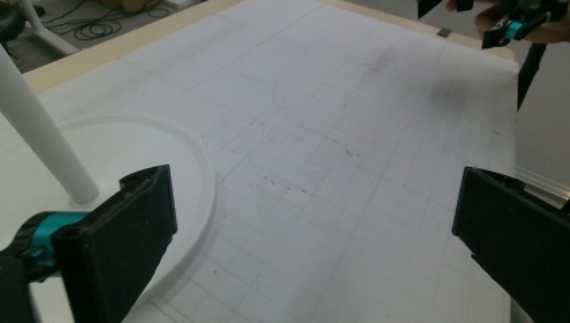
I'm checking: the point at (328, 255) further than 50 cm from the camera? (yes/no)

no

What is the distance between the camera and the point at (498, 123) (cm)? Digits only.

37.5

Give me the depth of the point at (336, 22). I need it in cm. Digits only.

54.8

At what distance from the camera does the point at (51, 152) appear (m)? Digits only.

0.192

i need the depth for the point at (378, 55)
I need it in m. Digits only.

0.471

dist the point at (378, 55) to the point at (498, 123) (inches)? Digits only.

7.8

